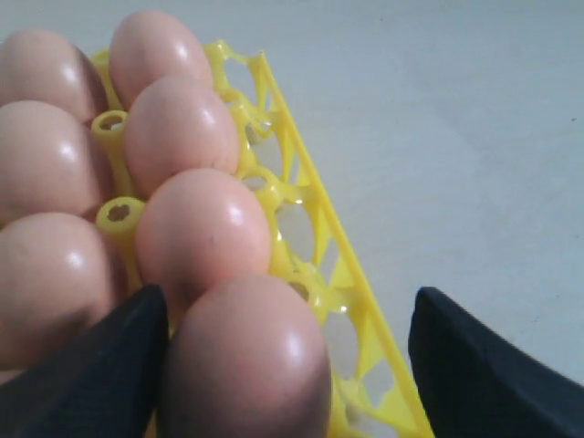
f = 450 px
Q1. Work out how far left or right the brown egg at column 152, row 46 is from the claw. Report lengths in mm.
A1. Roughly 51 millimeters left.

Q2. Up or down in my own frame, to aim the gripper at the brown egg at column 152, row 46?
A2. Move the gripper up.

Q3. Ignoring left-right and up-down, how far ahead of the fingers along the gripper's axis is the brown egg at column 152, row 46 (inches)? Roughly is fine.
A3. The brown egg at column 152, row 46 is 3 inches ahead.

